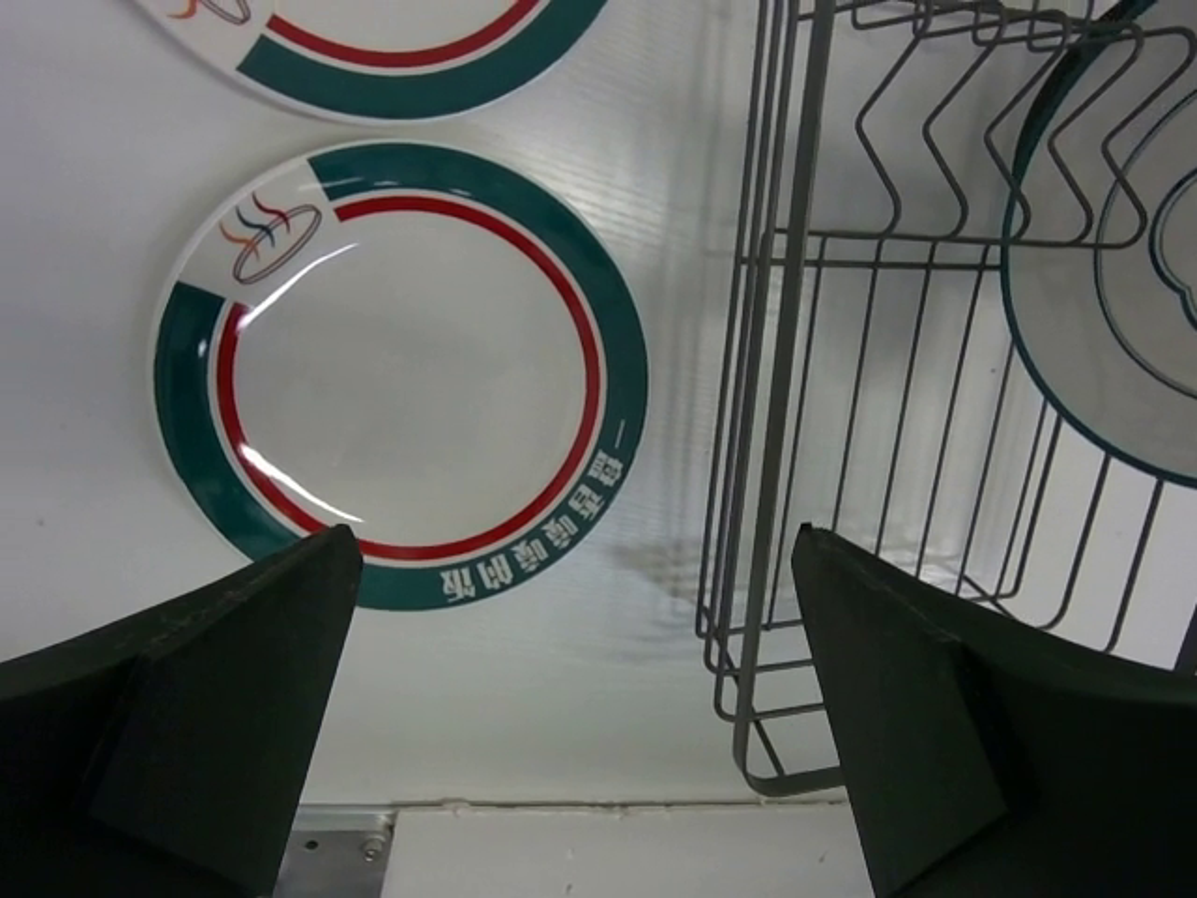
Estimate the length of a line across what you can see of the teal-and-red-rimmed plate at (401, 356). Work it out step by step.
Actual size ≈ 20.1 cm
Edges: (174, 275), (628, 469)
Size in pixels = sqrt((628 - 174)^2 + (469 - 275)^2) = 494 px
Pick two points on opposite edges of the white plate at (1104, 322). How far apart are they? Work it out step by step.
Actual size ≈ 16.0 cm
Edges: (1099, 47), (1099, 446)
Size in pixels = 446 - 47 = 399 px
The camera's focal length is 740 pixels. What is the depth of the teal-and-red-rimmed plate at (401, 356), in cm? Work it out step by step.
Distance from the camera = focal length * actual size / size in pixels = 740 * 20.1 / 494 = 30.1 cm
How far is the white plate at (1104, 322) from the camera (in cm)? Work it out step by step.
Distance from the camera = focal length * actual size / size in pixels = 740 * 16.0 / 399 = 29.7 cm
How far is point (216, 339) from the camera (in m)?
0.29
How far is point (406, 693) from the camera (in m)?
0.37
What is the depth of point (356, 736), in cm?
37.0
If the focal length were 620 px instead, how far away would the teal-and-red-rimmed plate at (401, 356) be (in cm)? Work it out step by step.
Distance from the camera = focal length * actual size / size in pixels = 620 * 20.1 / 494 = 25.2 cm
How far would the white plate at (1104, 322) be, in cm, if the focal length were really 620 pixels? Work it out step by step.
Distance from the camera = focal length * actual size / size in pixels = 620 * 16.0 / 399 = 24.9 cm
